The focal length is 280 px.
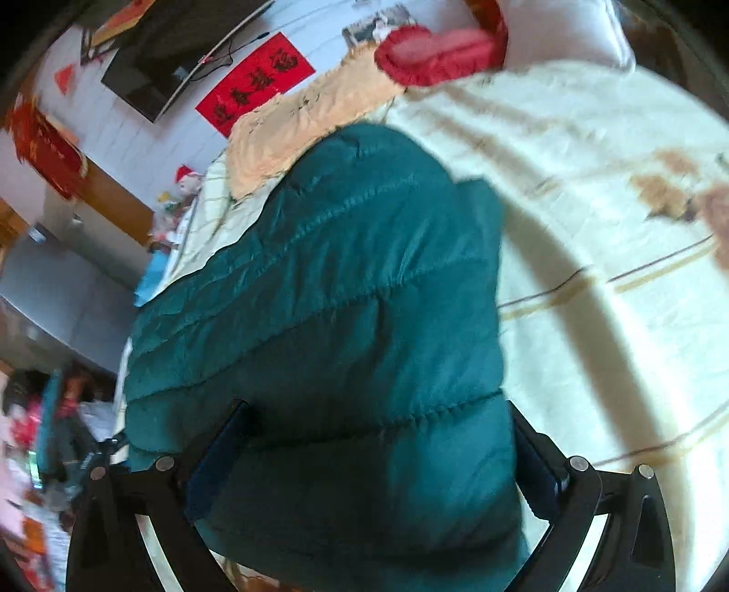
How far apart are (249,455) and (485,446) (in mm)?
88

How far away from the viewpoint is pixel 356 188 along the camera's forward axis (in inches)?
4.81

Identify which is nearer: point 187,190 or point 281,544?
point 281,544

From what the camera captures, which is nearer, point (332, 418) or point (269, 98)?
point (332, 418)

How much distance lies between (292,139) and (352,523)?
0.912 meters

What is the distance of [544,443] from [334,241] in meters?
0.110

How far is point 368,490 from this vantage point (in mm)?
73

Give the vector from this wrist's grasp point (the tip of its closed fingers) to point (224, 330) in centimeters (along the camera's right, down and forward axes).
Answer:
(-7.5, -3.3, 0.4)

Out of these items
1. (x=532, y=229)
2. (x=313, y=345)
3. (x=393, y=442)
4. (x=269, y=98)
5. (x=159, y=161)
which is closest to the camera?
(x=393, y=442)

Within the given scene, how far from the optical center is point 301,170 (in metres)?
0.156

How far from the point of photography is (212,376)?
0.127 meters

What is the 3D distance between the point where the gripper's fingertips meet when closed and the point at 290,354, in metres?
0.046

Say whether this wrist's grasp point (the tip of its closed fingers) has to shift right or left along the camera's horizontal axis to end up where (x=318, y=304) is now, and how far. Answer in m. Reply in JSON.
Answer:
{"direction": "left", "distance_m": 0.020}

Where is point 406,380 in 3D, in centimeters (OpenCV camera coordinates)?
(1.1, 1.6, 7.9)

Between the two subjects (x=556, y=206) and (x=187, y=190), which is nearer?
(x=556, y=206)

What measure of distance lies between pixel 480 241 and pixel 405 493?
91mm

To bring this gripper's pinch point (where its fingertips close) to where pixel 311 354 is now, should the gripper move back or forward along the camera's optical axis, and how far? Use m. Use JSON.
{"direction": "back", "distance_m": 0.030}

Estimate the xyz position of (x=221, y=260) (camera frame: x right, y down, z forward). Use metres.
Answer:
(-0.105, -0.046, 0.181)

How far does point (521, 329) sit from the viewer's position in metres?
0.139

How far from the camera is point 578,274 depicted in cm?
12.3

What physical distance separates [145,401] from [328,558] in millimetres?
164

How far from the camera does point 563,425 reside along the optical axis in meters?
0.103

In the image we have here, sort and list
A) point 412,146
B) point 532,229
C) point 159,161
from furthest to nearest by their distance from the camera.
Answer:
1. point 159,161
2. point 532,229
3. point 412,146

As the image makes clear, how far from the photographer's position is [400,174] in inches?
4.60

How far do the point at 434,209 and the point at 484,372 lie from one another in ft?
0.217

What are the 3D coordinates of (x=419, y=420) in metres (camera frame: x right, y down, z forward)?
(0.015, 0.027, 0.075)

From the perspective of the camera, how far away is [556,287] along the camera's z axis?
13.4 cm
